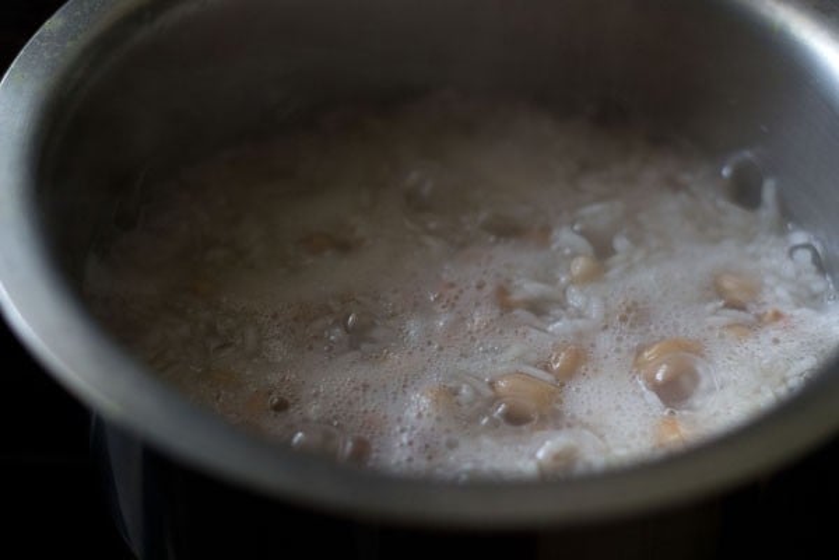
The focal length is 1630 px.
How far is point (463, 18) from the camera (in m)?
0.464
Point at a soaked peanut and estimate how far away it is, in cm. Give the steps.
Location: (664, 350)
Endpoints: (635, 359), (698, 342)
Size in the image = √((698 - 635)² + (359 - 342)²) = 65 px
Real size ≈ 1.6 cm
Depth = focal length × real size / size in the image = 1630 × 1.6 / 65 = 40.1 cm
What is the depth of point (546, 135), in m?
0.480
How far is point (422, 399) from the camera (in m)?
0.388
